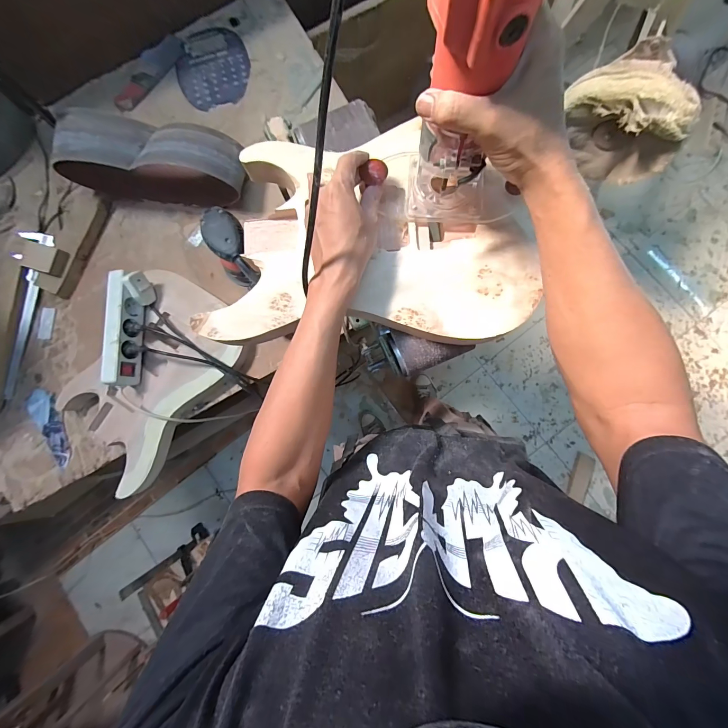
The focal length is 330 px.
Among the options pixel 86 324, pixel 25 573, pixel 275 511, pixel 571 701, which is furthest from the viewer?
pixel 25 573

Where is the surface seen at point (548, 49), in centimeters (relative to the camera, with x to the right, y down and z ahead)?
(13.4, -22.8, 23.7)

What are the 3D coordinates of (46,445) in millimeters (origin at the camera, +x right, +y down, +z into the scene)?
(-678, 174, 699)

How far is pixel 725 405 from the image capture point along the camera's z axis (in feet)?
4.218

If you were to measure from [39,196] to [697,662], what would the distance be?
125.1cm

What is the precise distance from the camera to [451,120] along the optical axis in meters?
0.258

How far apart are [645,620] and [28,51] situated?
133.9 cm

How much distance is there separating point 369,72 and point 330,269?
951 millimetres

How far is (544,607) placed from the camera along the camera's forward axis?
0.177m

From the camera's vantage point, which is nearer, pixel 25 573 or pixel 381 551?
pixel 381 551

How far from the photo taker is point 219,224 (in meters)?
0.610

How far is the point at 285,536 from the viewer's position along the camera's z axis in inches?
10.80

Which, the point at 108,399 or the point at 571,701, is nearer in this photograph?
the point at 571,701

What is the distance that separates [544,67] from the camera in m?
0.241

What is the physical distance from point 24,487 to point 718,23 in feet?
9.373

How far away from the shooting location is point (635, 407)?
0.915ft

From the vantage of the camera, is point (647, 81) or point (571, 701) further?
point (647, 81)

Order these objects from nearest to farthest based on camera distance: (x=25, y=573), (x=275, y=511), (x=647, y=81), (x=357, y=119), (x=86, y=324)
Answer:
(x=275, y=511), (x=357, y=119), (x=647, y=81), (x=86, y=324), (x=25, y=573)

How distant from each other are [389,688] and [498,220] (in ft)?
1.406

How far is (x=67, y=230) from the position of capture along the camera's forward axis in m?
0.774

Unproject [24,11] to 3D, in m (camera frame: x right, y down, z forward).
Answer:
(-0.712, -0.739, 0.685)

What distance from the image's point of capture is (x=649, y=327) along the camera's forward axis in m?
0.270

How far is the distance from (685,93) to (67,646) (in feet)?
7.854
